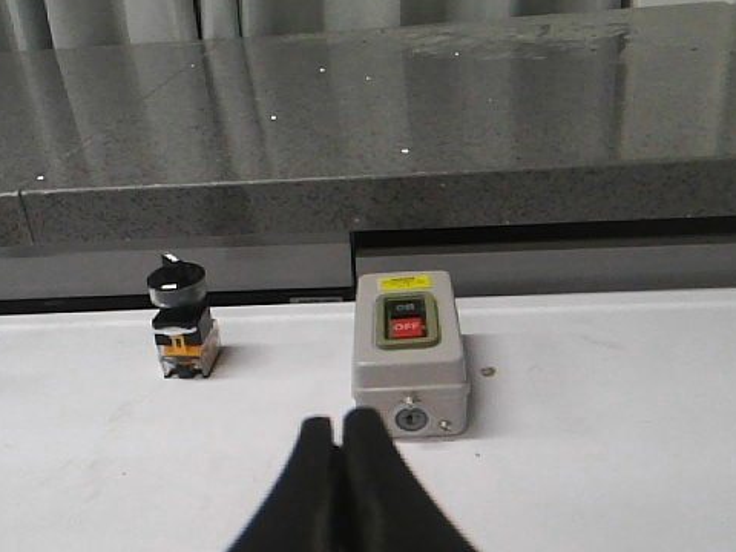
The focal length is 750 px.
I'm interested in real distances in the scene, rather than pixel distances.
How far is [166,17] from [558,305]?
78.0 cm

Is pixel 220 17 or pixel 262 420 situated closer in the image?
pixel 262 420

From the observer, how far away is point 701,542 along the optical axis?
33.1cm

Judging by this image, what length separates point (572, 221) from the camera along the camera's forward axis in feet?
1.624

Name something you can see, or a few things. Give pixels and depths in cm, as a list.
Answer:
- grey box [411, 351]: 38.4 cm

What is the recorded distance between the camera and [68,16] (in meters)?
1.073

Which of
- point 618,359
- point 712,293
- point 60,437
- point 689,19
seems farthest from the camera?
point 689,19

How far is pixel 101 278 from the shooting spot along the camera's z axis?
0.541m

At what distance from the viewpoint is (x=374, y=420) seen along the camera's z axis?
107 mm

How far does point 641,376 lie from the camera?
44.0 centimetres

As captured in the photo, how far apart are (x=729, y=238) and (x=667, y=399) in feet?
0.496

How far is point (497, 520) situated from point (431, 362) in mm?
78

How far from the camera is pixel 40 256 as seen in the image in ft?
1.746

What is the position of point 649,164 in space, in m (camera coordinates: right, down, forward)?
(0.173, -0.069, 0.476)

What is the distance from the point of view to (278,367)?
47.0cm

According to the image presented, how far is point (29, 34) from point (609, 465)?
3.405 feet

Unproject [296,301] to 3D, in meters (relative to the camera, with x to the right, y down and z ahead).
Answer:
(-0.052, 0.018, 0.548)

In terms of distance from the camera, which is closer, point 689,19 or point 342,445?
point 342,445
